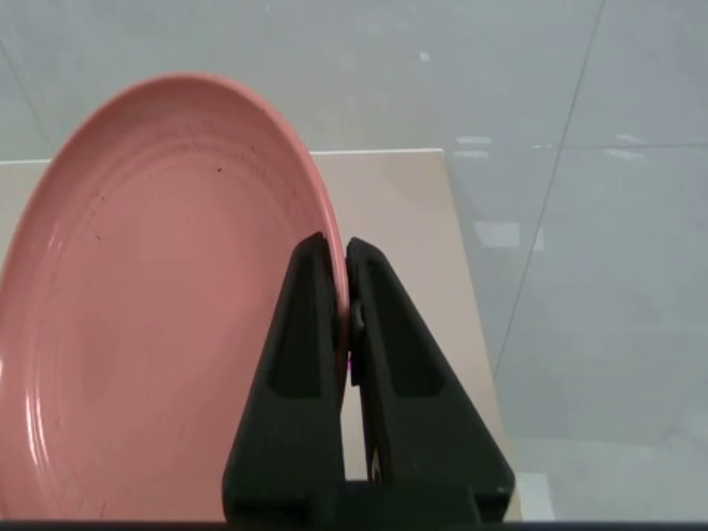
estimated depth of the spot at pixel <496, 223> = 811 millimeters
estimated depth of the pink plate at <162, 295> = 163 millimeters
estimated depth of the spot at pixel <130, 73> = 648 millimeters
